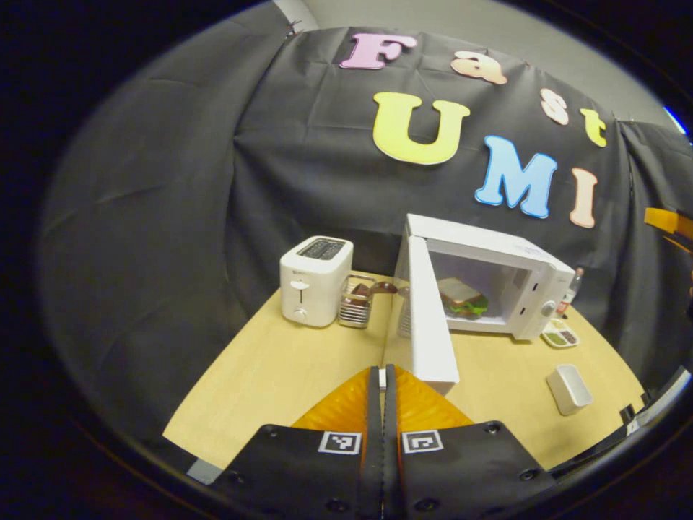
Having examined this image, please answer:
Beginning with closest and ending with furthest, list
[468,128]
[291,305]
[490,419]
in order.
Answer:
[490,419]
[291,305]
[468,128]

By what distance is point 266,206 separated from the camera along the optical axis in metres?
0.796

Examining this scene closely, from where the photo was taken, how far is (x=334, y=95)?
2.067ft

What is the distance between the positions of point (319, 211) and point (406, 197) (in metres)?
0.301

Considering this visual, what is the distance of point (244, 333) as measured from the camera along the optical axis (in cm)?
47.7

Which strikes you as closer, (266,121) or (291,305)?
(291,305)

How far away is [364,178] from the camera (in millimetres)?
726

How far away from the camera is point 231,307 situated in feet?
2.988

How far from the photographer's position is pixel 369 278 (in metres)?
0.682

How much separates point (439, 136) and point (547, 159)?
0.502 metres

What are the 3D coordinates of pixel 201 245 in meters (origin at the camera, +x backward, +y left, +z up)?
(-0.679, 0.503, 0.056)

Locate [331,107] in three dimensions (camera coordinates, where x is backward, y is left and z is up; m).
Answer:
(-0.646, 0.075, 0.604)

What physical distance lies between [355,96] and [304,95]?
7.33 inches

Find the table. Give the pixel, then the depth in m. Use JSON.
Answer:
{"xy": [263, 375], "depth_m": 0.369}

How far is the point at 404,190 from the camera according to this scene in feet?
2.386

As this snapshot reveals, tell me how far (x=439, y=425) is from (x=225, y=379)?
1.386 ft

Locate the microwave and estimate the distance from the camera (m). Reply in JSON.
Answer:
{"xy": [494, 282], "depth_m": 0.624}

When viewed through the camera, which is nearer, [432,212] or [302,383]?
[302,383]

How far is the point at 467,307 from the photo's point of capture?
557 mm
